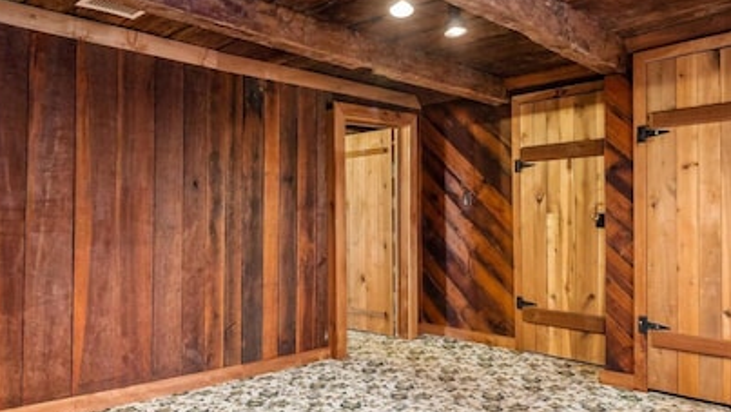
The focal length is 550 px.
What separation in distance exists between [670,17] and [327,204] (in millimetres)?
2543

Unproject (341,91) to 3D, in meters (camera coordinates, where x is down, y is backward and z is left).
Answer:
(-0.89, -4.37, 0.18)

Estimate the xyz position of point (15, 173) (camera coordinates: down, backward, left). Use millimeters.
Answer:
(-164, -2924, 1795)

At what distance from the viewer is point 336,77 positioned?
4.30 metres

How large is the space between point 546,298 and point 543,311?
11cm

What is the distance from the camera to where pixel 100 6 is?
9.49ft

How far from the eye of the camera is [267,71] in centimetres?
391

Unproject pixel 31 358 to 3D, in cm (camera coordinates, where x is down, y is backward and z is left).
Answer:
(80, -293, 174)

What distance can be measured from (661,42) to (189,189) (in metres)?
3.02

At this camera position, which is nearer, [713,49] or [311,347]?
[713,49]

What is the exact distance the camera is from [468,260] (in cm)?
483

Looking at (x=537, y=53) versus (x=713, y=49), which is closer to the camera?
(x=713, y=49)

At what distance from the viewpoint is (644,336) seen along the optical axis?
3.34 metres

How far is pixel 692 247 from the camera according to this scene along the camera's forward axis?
318cm

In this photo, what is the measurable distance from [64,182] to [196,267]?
0.90 m

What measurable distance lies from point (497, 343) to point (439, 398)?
5.03 ft

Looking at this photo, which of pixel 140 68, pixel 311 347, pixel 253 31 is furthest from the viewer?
pixel 311 347

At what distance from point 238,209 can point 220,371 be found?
1.07 metres

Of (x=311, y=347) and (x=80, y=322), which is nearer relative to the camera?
(x=80, y=322)

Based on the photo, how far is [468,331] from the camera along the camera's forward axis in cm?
479

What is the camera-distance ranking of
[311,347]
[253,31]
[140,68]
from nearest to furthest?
[253,31], [140,68], [311,347]

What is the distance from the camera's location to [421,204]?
5.15m

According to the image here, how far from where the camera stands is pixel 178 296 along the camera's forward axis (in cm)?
347
